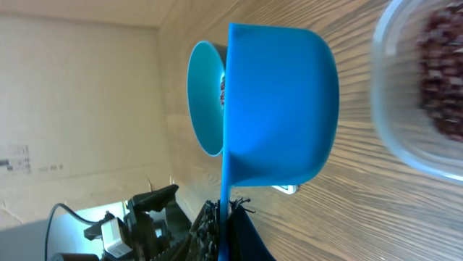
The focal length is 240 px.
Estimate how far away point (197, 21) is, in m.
0.618
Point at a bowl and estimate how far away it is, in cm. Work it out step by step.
Location: (206, 65)
Opposite edges: (187, 97), (219, 98)
Size in the image = sqrt((219 - 187)^2 + (98 - 97)^2) = 32 px
Actual size ≈ 5.7 cm
Distance = focal length * actual size / size in the image = 240 * 5.7 / 32 = 42.8 cm
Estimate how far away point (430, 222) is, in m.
0.196
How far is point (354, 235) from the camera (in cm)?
26.5
